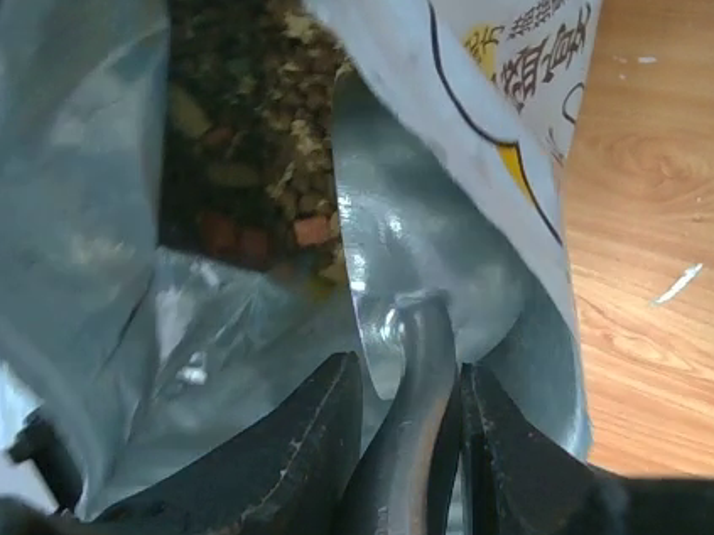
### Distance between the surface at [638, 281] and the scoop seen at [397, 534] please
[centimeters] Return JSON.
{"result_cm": 28.3}

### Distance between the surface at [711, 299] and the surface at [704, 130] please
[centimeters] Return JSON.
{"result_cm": 7.8}

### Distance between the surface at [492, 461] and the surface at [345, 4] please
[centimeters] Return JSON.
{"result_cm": 7.5}

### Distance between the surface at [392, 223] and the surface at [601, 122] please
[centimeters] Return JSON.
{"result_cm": 21.5}

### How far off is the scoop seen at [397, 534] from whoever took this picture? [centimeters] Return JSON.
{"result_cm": 9.5}

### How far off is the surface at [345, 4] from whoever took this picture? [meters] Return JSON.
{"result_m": 0.118}

